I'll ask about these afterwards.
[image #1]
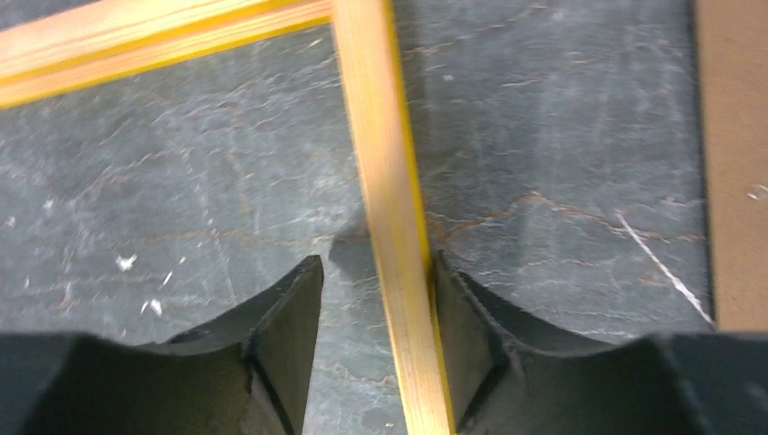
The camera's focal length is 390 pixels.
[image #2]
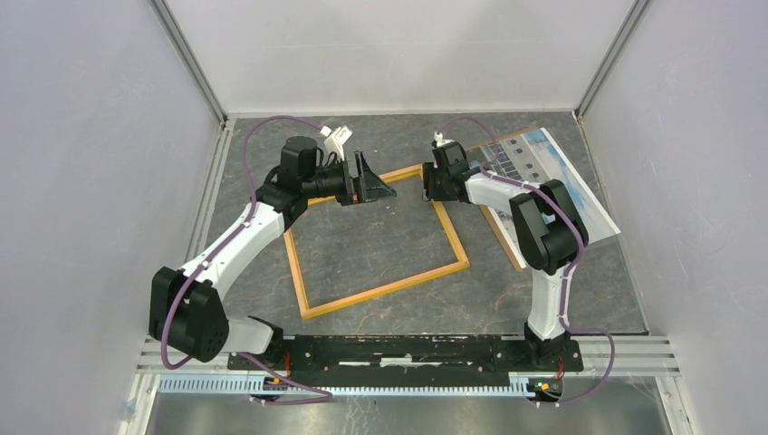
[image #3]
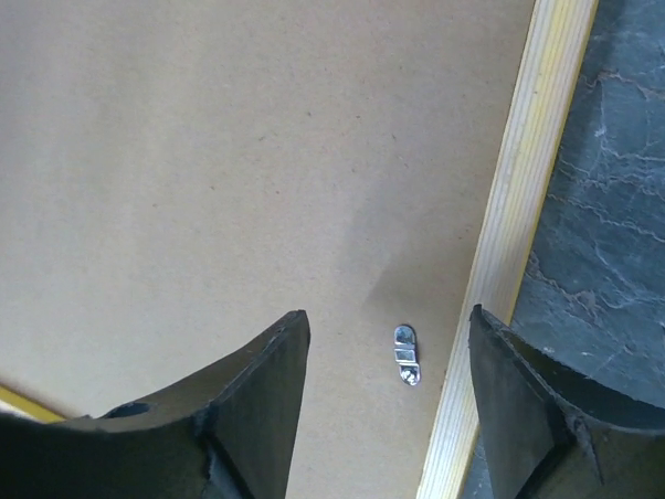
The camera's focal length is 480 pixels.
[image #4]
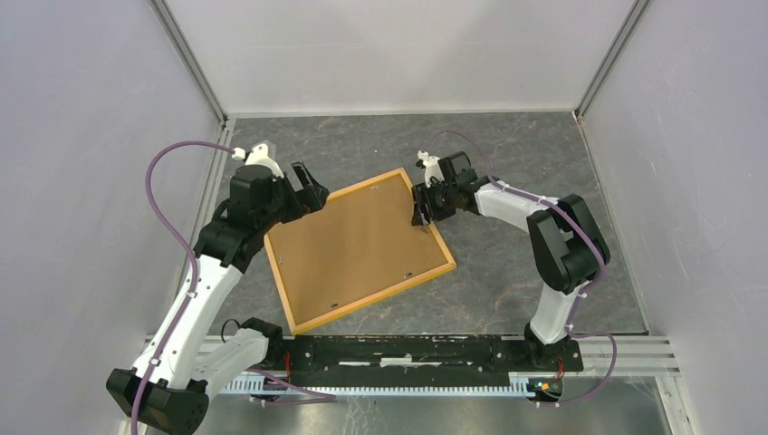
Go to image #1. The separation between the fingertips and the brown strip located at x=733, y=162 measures 12.1 centimetres.
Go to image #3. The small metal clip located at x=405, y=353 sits 3.5 centimetres from the gripper's fingertips.
